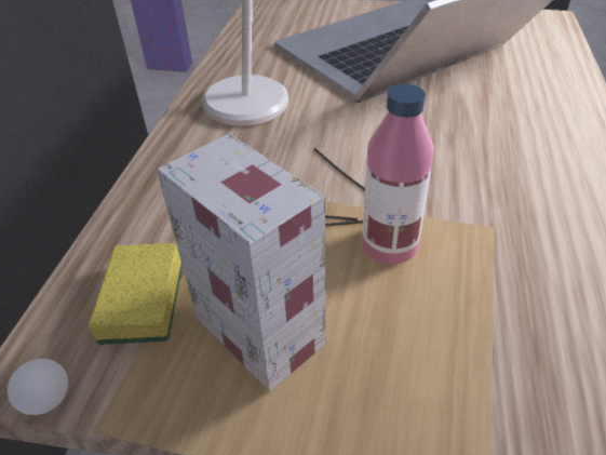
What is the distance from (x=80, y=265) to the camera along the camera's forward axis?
532 mm

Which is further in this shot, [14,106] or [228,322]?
[14,106]

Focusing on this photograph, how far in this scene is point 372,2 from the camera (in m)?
0.99

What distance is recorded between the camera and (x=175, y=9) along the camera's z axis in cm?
212.9

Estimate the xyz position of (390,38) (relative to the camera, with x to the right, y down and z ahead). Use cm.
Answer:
(14.0, -30.2, 85.0)

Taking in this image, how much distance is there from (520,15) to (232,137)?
0.56 metres

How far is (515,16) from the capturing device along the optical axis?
0.74 m

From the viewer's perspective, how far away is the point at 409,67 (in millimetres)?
707

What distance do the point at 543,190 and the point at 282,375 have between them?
0.36 meters

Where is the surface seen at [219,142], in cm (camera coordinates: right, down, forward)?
(-5.9, -6.1, 38.8)

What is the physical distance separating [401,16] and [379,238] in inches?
22.20

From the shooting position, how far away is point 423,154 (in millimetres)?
439

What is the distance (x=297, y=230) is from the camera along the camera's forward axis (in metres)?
0.34

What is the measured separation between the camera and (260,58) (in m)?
0.84

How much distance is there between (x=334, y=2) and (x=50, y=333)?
0.78 m

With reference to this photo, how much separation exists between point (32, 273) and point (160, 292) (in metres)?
0.61

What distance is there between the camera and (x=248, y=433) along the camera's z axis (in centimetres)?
40.4

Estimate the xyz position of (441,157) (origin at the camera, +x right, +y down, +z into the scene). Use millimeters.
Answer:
(166, -84, 640)

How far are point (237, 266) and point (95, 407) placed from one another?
0.18m
